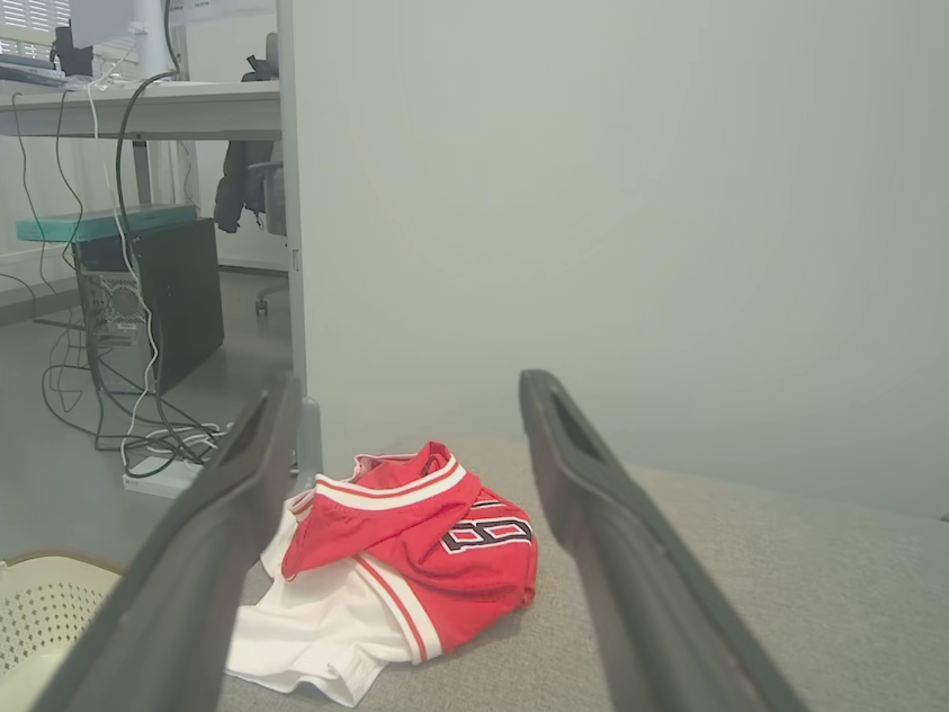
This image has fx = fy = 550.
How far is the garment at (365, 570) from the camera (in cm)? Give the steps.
Real span ~ 12.8 cm
Endpoints: (316, 480), (416, 663)
Span in pixels = sqrt((416 - 316)**2 + (663 - 480)**2) = 209 px
Distance from the camera = focal length * real span / span in pixels = 550 * 12.8 / 209 = 33.7 cm
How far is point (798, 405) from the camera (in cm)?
72.0
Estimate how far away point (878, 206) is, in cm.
63.1
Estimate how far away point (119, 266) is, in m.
1.477
